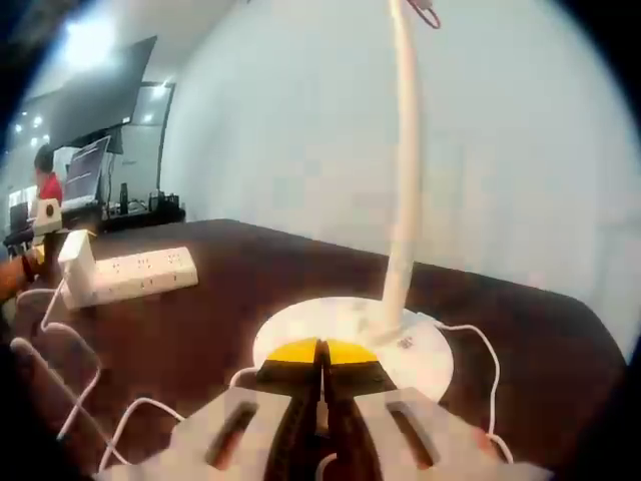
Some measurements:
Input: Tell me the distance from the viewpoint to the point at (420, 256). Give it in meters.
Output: Roughly 0.400 meters.
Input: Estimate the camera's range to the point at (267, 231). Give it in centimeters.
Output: Roughly 60.0 centimeters.
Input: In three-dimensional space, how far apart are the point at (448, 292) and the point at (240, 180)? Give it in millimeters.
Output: Roughly 762 millimeters.
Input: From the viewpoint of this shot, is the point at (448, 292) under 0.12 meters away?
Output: No.
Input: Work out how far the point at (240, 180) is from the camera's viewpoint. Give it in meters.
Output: Roughly 0.753 meters.
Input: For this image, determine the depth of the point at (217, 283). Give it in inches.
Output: Roughly 9.7 inches.
